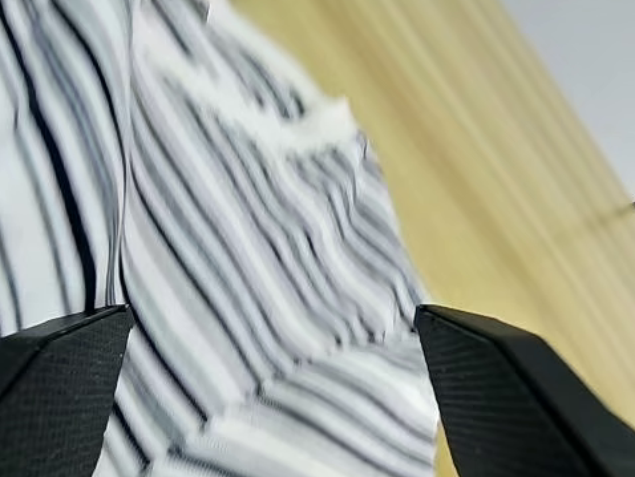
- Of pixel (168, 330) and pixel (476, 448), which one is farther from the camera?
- pixel (168, 330)
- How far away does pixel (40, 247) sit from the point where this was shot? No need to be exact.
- 10 cm
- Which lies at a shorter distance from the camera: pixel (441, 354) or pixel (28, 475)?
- pixel (28, 475)
